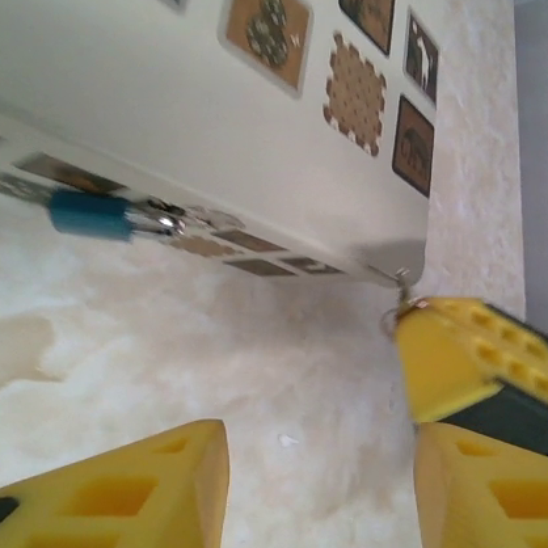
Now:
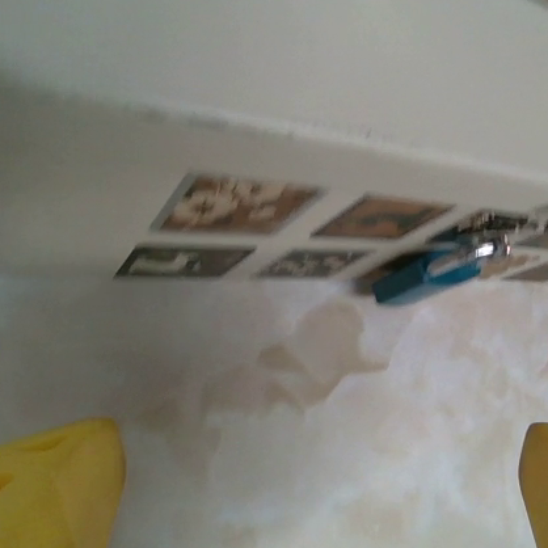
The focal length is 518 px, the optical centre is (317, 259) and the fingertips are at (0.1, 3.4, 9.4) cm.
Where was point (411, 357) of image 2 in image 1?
[92, 376]
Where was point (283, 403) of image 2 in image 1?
out of view
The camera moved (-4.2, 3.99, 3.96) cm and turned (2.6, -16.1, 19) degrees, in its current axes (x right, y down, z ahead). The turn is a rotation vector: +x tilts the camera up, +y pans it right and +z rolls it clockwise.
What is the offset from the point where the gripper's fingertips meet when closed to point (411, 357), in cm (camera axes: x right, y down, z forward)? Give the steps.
In image 1: (92, 376)
Lens distortion: small
Without the rotation = (92, 376) rotated by (-2.6, 16.1, -19) degrees = (296, 433)
Disparity in x = 296 - 411 = -115 px
Pixels from centre = 296 - 317 = -21 px
Depth = (focal length * move right - pixels from centre * move ahead) / disparity = (518 * (-4.2) - (-21) * 3.96) / (-115) = (-2175.6 - (-83.16)) / (-115) = -2092.44 / (-115) = 18.2 cm
Right of the camera = (x - centre x) * depth / focal length = (411 - 317) * 18.2 / 518 = 3.3 cm
Down from the camera = (y - centre y) * depth / focal length = (357 - 259) * 18.2 / 518 = 3.4 cm
From the fingertips = (right, down, depth) - fingertips = (3.3, 3.4, 18.2) - (0.1, 3.4, 9.4) = (3.2, 0.0, 8.8) cm
If I closed now, would that point be between the fingertips? no
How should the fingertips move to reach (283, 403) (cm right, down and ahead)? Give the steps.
In image 1: out of view, so can't triangulate
Estimated depth ≈ 14.8 cm
Right of the camera = (x - centre x) * depth / focal length = (283 - 317) * 14.8 / 518 = -1.0 cm
Down from the camera = (y - centre y) * depth / focal length = (403 - 259) * 14.8 / 518 = 4.1 cm
From the fingertips = (right, down, depth) - fingertips = (-1.0, 4.1, 14.8) - (0.1, 3.4, 9.4) = (-1.1, 0.7, 5.4) cm
If I closed now, would that point be between the fingertips? no
